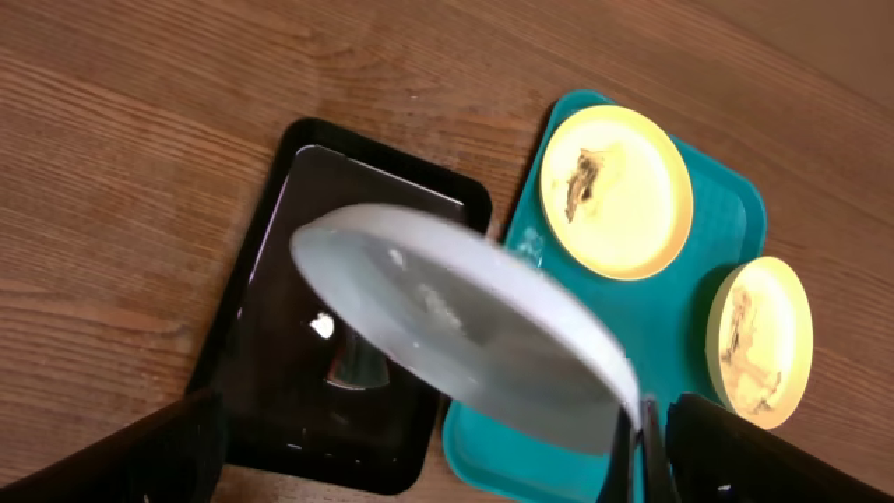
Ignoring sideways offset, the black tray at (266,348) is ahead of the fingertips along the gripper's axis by 0.227 m.
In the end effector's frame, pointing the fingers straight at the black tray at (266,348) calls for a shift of 0.149 m to the left and 0.161 m down.
